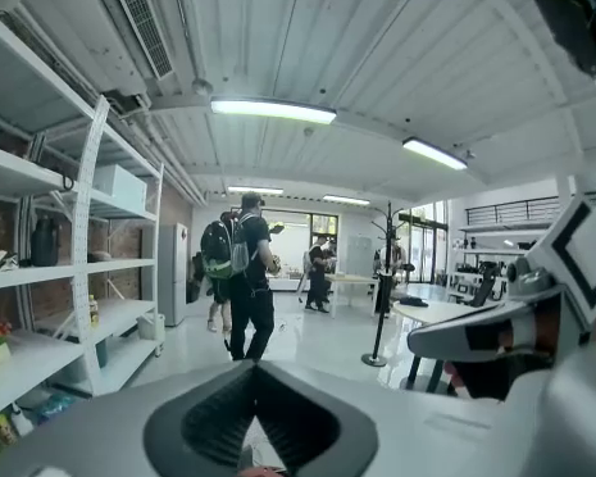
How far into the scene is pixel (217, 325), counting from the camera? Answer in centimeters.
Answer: roughly 249.0 centimeters
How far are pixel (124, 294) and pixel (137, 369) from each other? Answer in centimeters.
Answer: roughly 109.7 centimeters
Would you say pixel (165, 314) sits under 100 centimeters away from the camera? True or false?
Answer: false
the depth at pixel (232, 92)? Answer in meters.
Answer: roughly 1.841 meters
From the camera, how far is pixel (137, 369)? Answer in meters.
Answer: roughly 1.076 meters
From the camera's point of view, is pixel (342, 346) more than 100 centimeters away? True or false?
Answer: true
